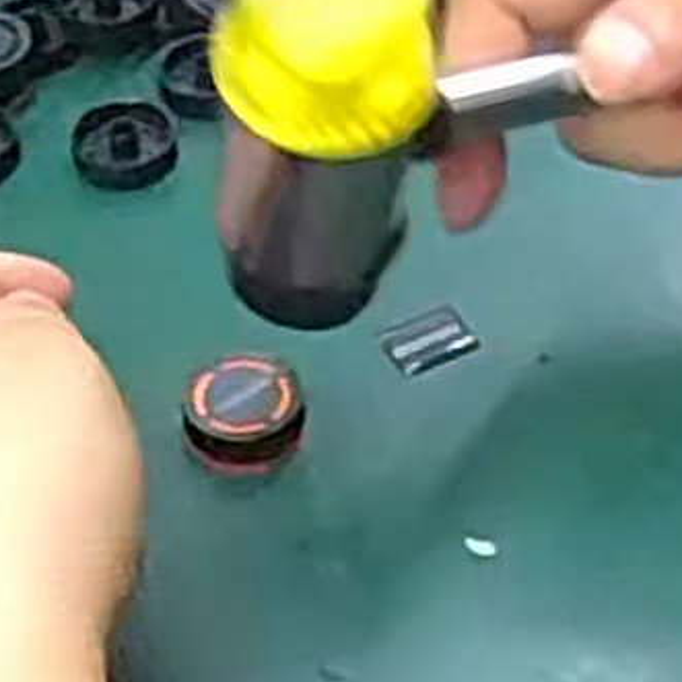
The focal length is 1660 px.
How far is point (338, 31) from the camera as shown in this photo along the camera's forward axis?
25.7 cm

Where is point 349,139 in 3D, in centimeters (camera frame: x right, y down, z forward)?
(0.1, -3.2, 26.4)

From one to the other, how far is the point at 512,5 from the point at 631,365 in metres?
0.10

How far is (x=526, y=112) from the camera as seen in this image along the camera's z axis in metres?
0.30

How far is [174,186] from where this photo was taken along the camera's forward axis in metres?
0.40

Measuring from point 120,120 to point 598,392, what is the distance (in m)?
0.14

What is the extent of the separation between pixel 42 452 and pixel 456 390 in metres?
0.13

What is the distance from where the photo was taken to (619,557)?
0.34 meters

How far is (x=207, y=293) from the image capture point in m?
0.38

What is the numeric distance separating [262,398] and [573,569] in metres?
0.07

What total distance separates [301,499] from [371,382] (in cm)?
3.5

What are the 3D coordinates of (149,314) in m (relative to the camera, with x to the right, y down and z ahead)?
(-0.043, -0.006, 0.376)

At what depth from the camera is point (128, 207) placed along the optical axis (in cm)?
39.8

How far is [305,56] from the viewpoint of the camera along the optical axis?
25.7 cm

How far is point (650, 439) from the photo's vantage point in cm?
35.4

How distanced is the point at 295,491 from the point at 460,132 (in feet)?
0.29

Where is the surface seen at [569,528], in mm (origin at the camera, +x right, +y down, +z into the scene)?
(48, 39, 342)

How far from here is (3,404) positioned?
257 millimetres
